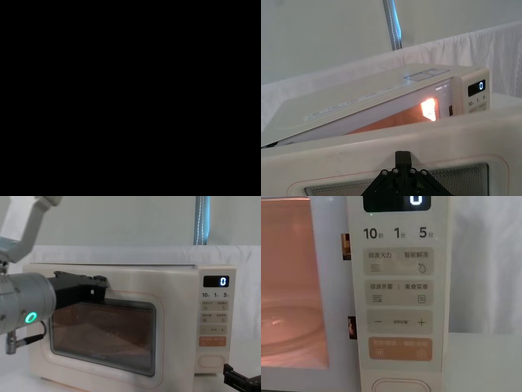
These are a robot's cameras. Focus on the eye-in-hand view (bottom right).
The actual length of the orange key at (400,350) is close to 6 cm.
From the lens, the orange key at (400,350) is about 28 cm away.
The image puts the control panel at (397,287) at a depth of 26 cm.
